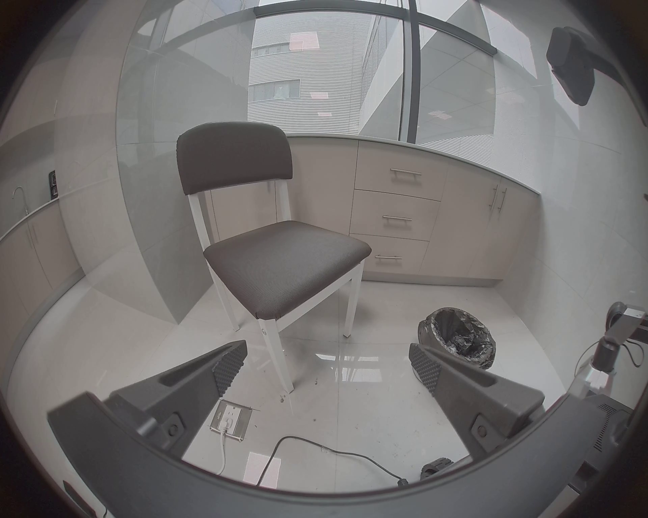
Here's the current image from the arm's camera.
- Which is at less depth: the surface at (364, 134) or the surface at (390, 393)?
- the surface at (390, 393)
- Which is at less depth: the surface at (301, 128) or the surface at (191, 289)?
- the surface at (191, 289)
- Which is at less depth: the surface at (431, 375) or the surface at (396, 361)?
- the surface at (431, 375)
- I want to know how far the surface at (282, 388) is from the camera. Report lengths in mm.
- 523 millimeters
